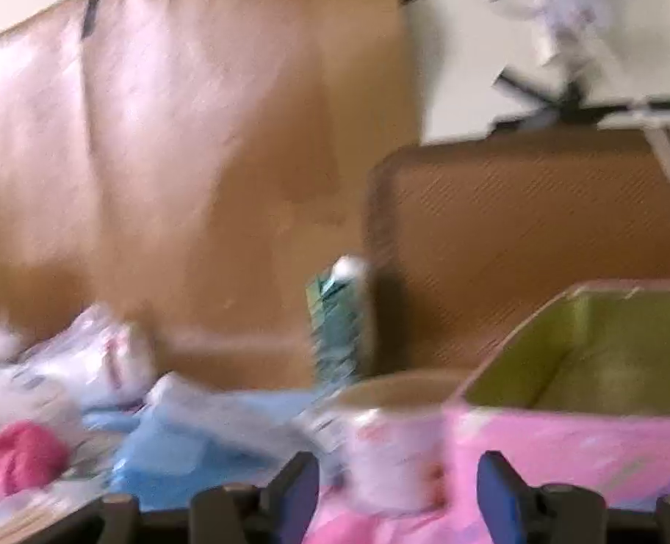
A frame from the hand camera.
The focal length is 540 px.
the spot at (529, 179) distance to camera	48.8 cm
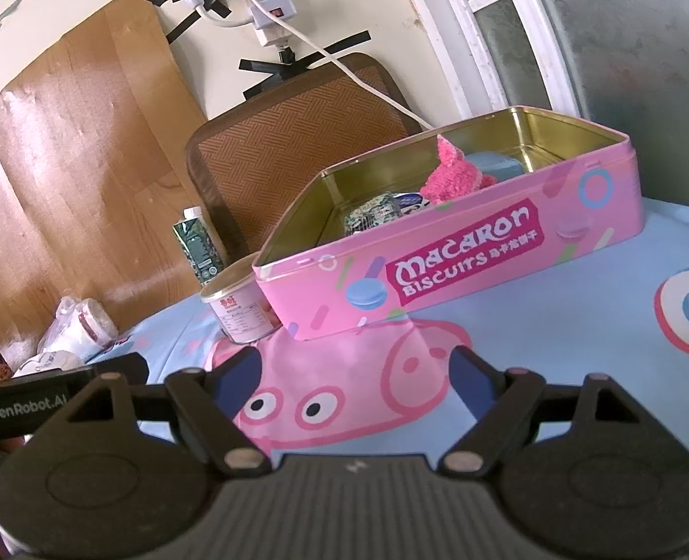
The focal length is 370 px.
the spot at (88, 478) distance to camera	4.4 cm
